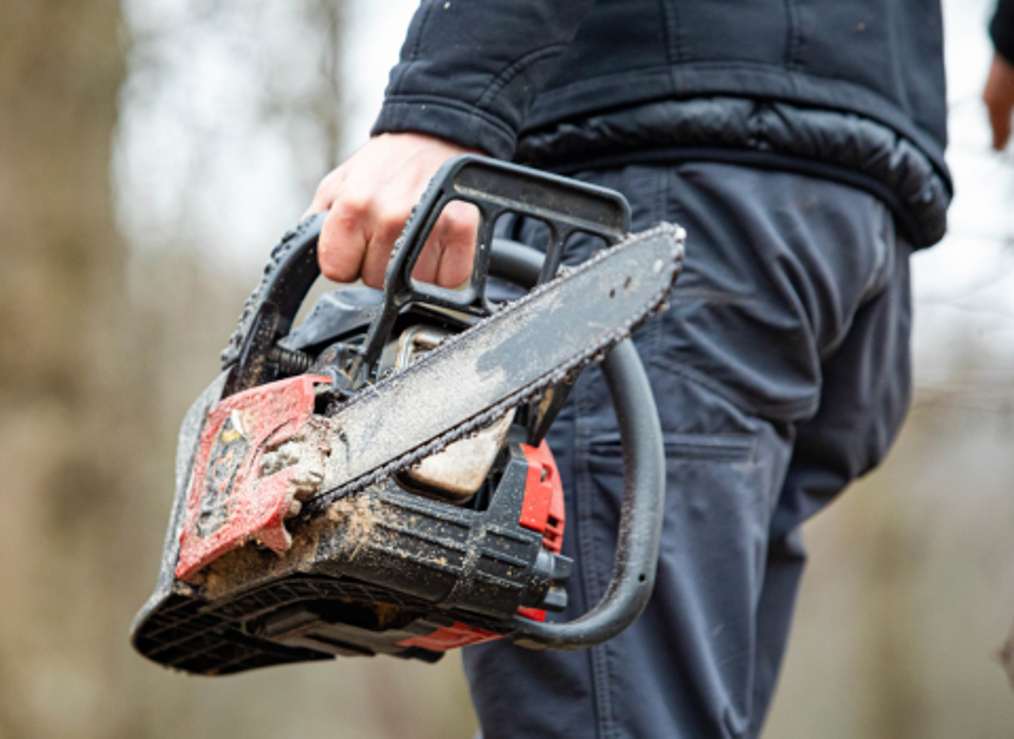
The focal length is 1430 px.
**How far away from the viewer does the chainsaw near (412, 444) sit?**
~74.2 centimeters

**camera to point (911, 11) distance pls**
~102.0 centimeters

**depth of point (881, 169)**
~95.8 centimeters

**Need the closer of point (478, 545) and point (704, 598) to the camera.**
point (478, 545)

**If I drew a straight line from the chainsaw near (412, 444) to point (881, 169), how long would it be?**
~40.9 centimeters

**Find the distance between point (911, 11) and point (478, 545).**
~52.9 centimeters

